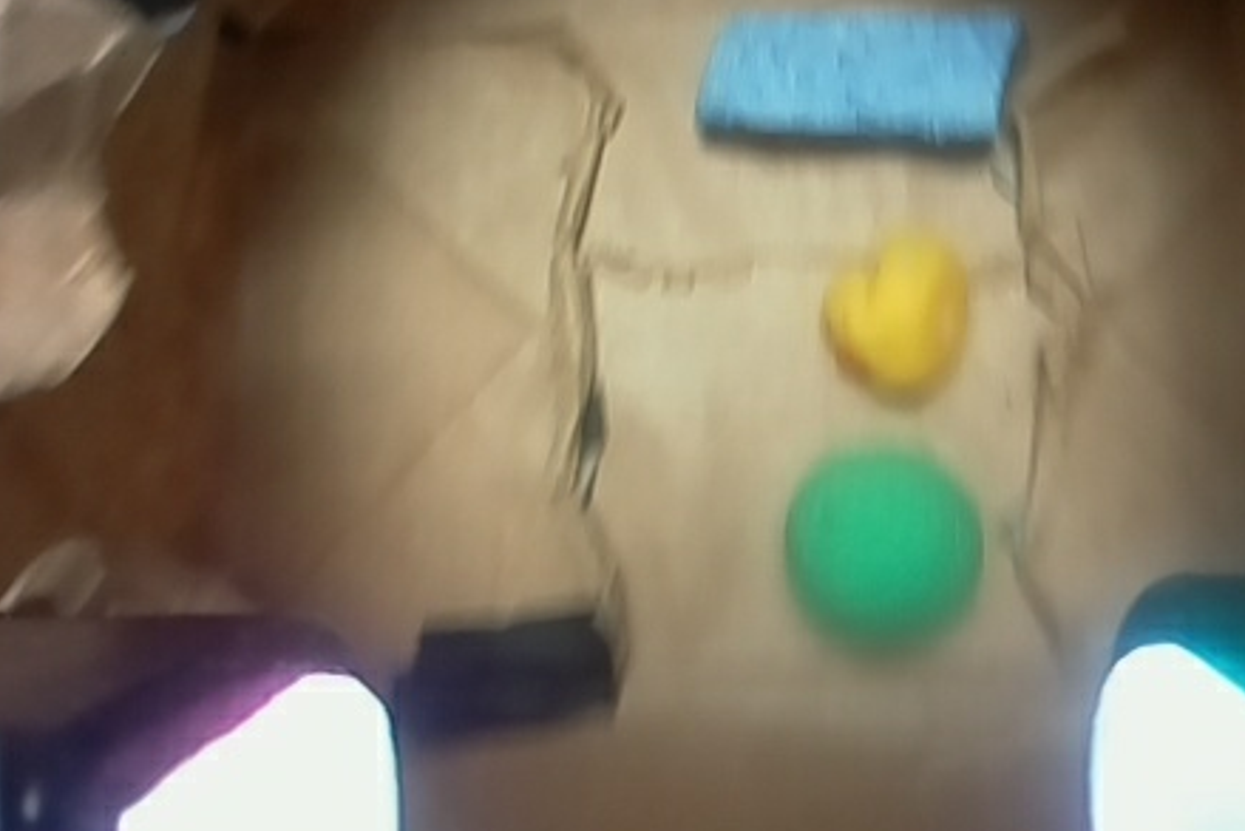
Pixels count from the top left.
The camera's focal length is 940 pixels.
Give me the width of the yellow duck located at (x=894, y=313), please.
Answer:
3.3 centimetres
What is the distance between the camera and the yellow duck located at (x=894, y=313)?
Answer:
20.2 centimetres
